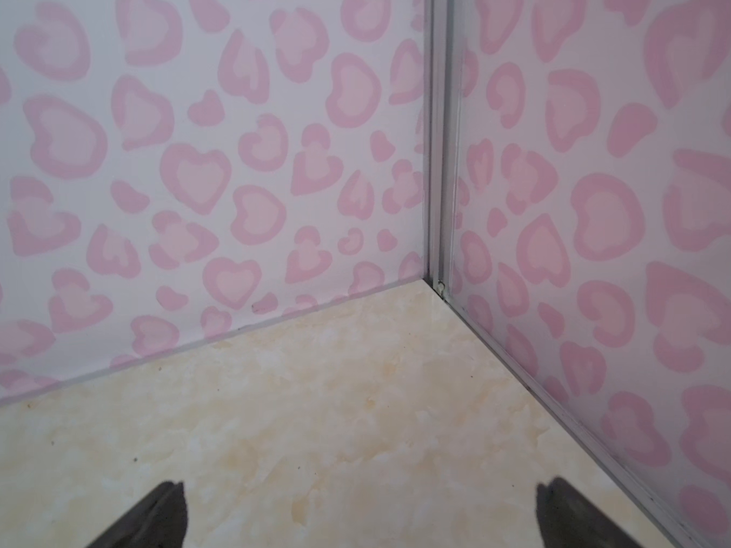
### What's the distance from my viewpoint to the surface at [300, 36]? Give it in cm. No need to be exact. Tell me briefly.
Close to 40 cm.

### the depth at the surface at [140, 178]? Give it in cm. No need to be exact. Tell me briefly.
About 40 cm from the camera.

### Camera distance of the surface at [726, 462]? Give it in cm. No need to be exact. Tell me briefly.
Roughly 27 cm.

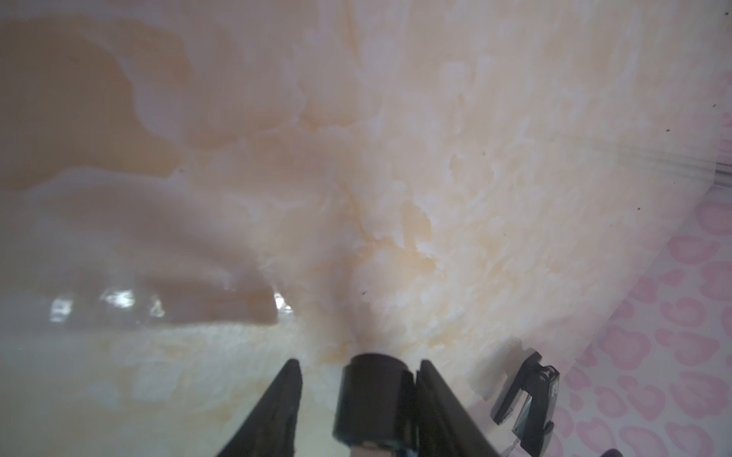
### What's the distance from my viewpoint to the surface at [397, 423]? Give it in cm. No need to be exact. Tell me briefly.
Close to 8 cm.

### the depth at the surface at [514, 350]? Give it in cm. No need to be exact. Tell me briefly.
About 29 cm from the camera.

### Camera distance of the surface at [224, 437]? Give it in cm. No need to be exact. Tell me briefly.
Roughly 12 cm.

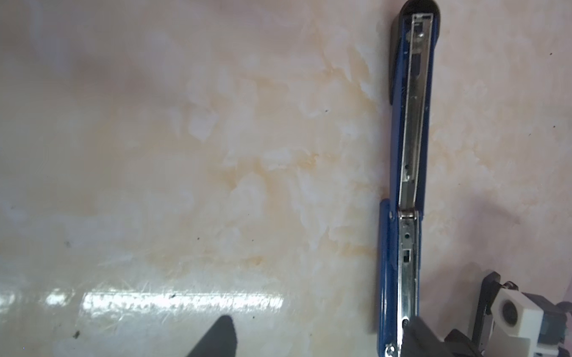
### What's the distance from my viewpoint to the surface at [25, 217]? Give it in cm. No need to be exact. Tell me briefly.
Close to 14 cm.

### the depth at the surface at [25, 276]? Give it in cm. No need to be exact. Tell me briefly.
About 15 cm from the camera.

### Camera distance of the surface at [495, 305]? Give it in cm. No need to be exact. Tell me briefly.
Roughly 26 cm.

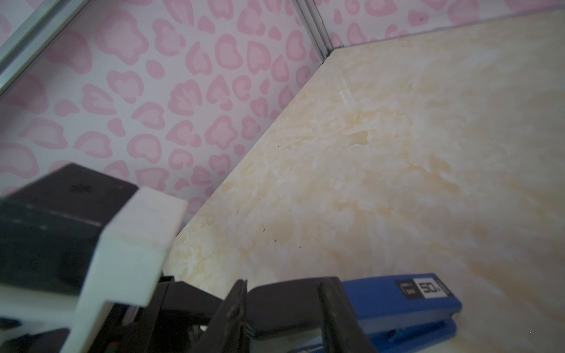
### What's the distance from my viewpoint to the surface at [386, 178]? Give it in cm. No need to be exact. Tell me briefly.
Close to 24 cm.

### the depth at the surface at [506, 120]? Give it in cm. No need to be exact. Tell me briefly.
About 20 cm from the camera.

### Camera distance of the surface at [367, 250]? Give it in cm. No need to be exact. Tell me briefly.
Roughly 21 cm.

